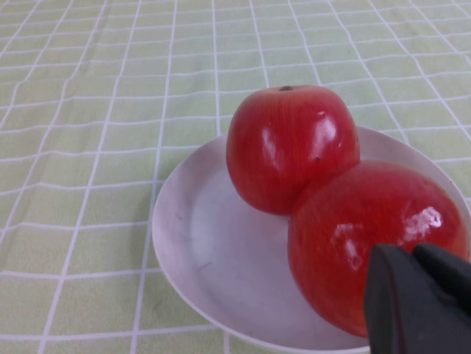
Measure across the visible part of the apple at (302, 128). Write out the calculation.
Actual size: about 7.7 cm
Endpoints: (232, 181), (341, 100)
Size in the image = sqrt((341 - 232)^2 + (181 - 100)^2) = 136 px
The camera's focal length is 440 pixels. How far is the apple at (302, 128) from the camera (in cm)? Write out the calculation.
Distance = focal length * actual size / size in the image = 440 * 7.7 / 136 = 24.9 cm
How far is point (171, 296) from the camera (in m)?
0.252
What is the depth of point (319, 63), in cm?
44.3
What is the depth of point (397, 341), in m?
0.070
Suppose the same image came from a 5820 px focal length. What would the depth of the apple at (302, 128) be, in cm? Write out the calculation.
Distance = focal length * actual size / size in the image = 5820 * 7.7 / 136 = 329.5 cm
